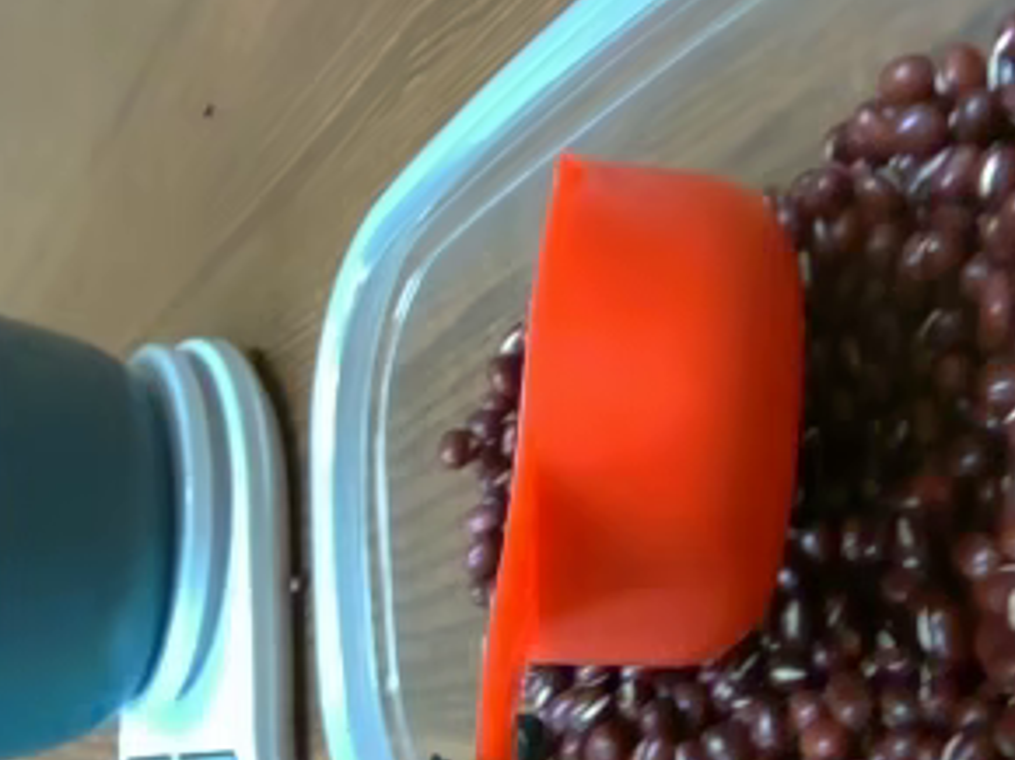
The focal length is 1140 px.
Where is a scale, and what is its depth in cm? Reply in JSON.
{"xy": [208, 747], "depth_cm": 39.9}
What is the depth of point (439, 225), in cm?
18.6
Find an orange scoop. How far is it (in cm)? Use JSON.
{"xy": [659, 418], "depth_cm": 12.2}
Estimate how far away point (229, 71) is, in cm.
51.1
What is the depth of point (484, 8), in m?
0.321
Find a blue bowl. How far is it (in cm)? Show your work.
Position in the image: (43, 464)
Edges: (45, 330), (45, 747)
Size in pixels = 747 - 330 = 417 px
True size ≈ 14.0 cm
Distance = focal length × true size / size in pixels = 1140 × 14.0 / 417 = 38.3 cm
